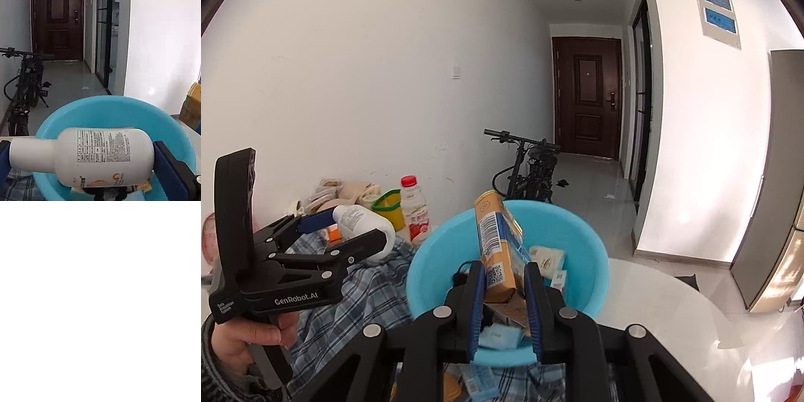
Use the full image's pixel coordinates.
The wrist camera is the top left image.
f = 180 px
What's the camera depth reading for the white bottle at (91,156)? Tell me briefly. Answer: Approximately 0.096 m.
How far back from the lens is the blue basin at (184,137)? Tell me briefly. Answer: Estimated at 0.338 m.
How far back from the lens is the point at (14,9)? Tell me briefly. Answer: Approximately 2.118 m.
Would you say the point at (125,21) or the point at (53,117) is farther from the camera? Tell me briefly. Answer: The point at (125,21) lies farther out.
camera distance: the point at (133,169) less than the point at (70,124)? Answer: yes
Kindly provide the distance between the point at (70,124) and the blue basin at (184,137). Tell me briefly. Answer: The distance is about 0.248 m.
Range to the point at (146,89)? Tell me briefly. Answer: Looks like 1.792 m.
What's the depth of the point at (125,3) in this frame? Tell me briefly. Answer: The point at (125,3) sits about 1.450 m away.
